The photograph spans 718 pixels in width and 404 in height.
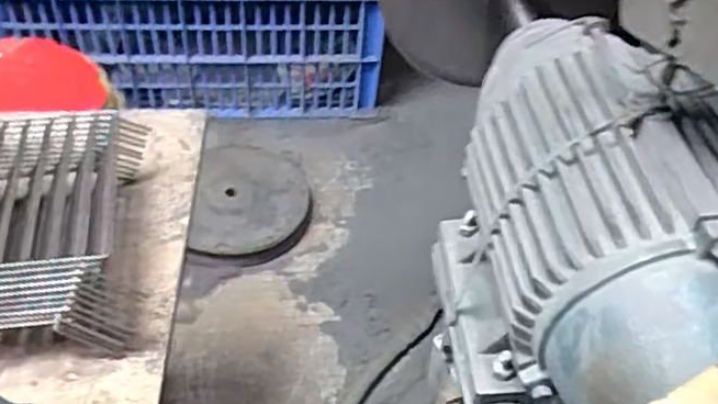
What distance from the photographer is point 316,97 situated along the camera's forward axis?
1.709 meters

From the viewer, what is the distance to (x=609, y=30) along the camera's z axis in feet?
2.058

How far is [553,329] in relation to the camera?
0.502 m

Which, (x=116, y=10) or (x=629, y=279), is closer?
(x=629, y=279)

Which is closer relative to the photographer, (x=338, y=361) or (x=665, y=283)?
(x=665, y=283)

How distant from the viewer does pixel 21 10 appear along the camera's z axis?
1445 mm

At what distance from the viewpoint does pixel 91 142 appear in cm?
71.1

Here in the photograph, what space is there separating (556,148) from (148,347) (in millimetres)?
362

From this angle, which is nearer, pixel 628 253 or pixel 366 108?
pixel 628 253

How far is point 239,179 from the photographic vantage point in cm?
146.9

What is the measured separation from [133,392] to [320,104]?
1187 millimetres

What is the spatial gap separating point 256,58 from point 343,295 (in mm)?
576

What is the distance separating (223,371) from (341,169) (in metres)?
0.526

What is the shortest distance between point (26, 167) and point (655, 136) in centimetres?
55.3

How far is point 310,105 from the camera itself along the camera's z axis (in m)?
1.712

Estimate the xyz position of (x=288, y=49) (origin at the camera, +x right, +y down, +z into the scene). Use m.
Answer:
(-0.150, -0.322, 1.595)

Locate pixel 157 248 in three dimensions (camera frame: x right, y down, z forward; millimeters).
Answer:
(-188, 44, 700)

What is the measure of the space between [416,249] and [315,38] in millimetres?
521

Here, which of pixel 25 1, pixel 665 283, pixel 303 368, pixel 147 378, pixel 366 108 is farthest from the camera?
pixel 366 108

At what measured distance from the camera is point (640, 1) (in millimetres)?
475

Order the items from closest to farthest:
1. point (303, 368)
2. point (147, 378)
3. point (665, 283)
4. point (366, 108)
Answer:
point (665, 283) → point (147, 378) → point (303, 368) → point (366, 108)

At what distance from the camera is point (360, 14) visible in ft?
5.099

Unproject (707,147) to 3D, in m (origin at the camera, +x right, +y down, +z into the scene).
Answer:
(0.240, -0.037, 0.519)
